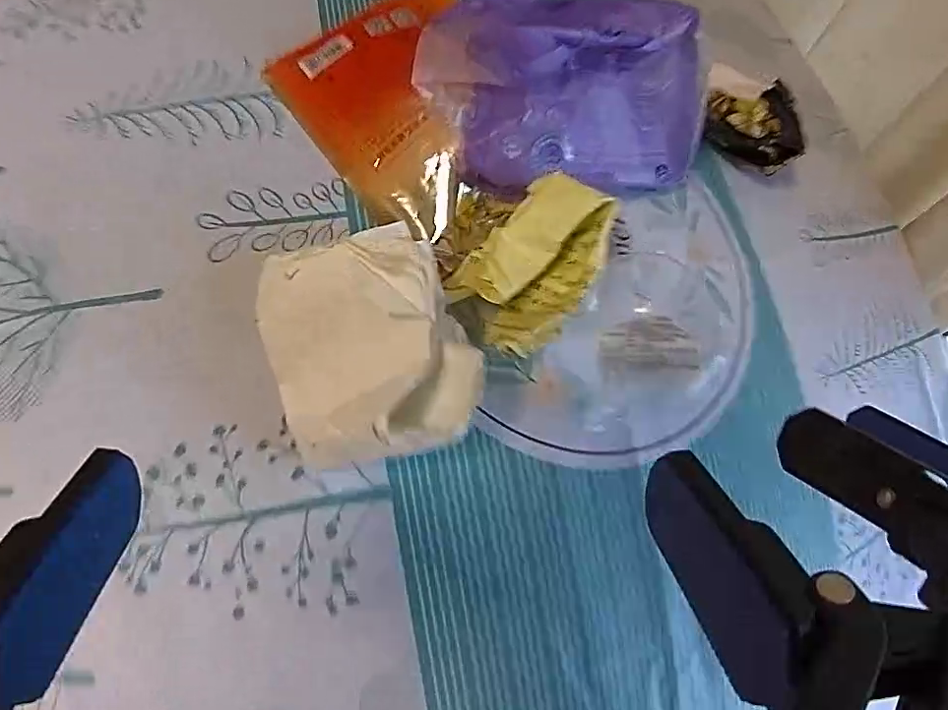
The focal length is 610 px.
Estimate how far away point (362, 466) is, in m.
0.236
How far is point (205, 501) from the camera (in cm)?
22.3
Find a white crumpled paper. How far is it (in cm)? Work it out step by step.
Pixel: (365, 348)
Edge pixels: (340, 239), (401, 455)
Apparent span = √((401 − 340)² + (455 − 239)²) = 224 px
Physical span ≈ 7.9 cm
Distance from the camera = focal length × physical span ÷ apparent span = 610 × 7.9 ÷ 224 = 21.5 cm
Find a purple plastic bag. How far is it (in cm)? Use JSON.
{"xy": [572, 92], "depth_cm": 26.1}
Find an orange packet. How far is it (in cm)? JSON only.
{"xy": [365, 88], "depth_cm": 29.5}
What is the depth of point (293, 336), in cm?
21.8
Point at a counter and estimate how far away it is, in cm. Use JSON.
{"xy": [75, 171], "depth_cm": 27.9}
